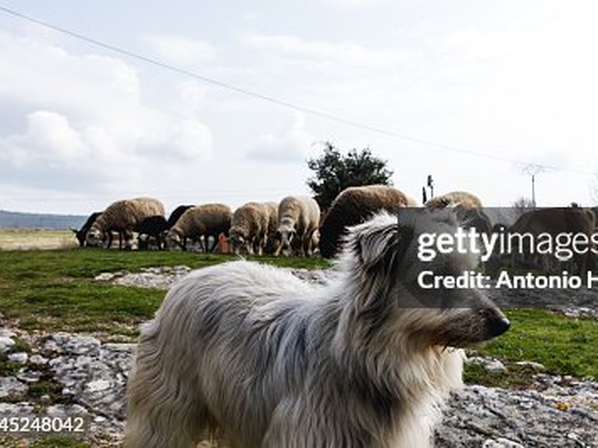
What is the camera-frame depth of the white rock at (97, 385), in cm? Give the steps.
Edges: (84, 386), (113, 384)
Actual size parallel to the image plane ≈ 29.4 cm
Size in the image = √((113 - 84)² + (386 - 384)²) = 29 px
Focal length ≈ 660 px
Distance = focal length × actual size / size in the image = 660 × 29.4 / 29 = 669.1 cm
